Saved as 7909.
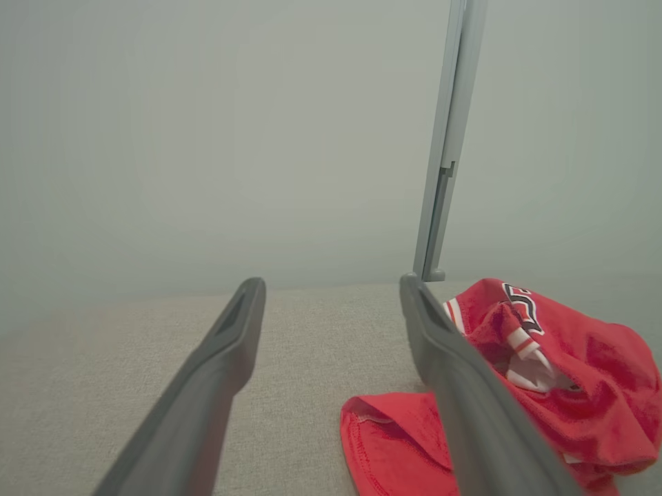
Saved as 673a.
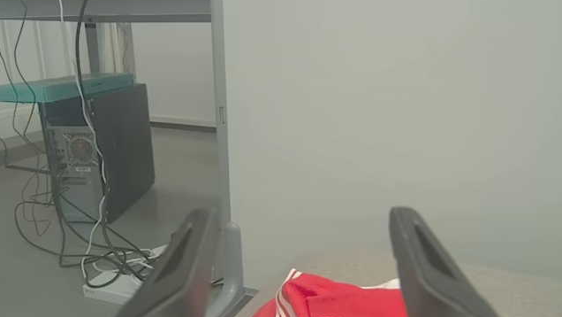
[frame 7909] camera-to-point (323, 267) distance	782 mm
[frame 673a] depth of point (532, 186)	742 mm
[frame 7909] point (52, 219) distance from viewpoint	636 mm
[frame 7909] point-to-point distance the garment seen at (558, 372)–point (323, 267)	588 mm
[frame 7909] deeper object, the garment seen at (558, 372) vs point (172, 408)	the garment seen at (558, 372)
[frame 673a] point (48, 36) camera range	2817 mm
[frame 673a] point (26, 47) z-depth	2731 mm
